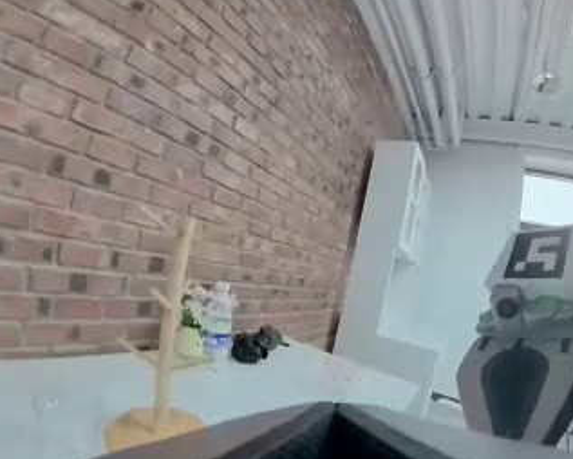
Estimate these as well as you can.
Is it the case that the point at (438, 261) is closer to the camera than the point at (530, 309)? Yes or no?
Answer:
no
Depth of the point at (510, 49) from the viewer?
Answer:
60.7 inches
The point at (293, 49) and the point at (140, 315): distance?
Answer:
43.1 inches
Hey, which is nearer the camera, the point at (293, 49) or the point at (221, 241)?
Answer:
the point at (221, 241)
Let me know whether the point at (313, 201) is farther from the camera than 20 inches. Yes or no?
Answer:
yes
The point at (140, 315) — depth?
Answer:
26.7 inches
